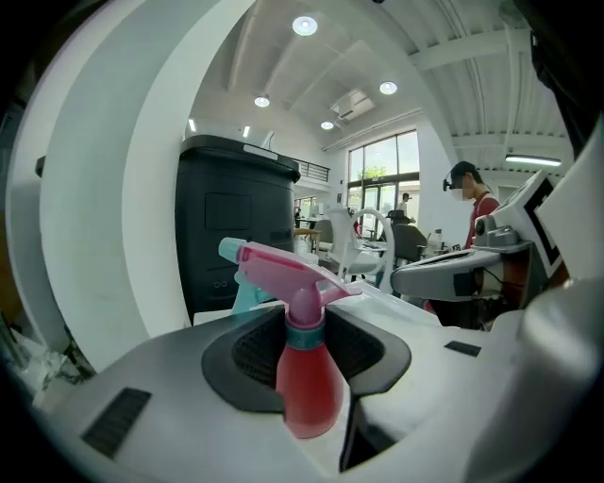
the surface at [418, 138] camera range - 319 centimeters
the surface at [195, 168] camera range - 36 centimeters
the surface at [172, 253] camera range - 29 centimeters
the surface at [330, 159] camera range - 636 centimeters
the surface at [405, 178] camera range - 402 centimeters
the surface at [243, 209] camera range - 48 centimeters
